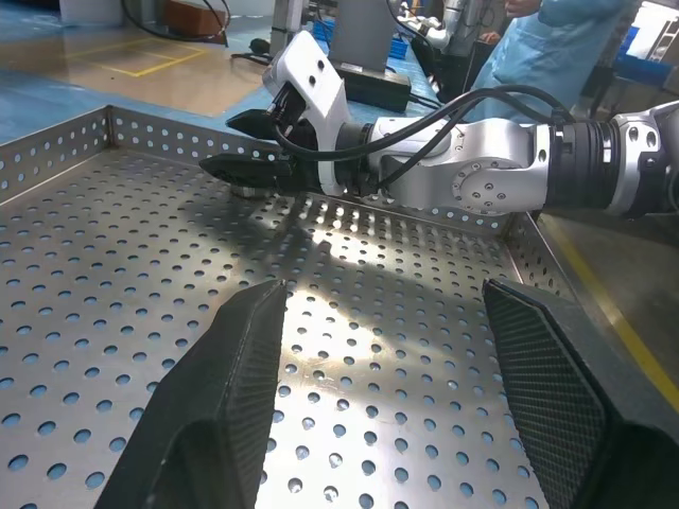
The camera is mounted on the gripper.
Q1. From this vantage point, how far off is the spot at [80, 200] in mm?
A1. approximately 319 millimeters

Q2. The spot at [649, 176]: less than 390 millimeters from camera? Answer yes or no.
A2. yes

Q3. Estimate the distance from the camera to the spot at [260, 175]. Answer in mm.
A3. approximately 343 millimeters

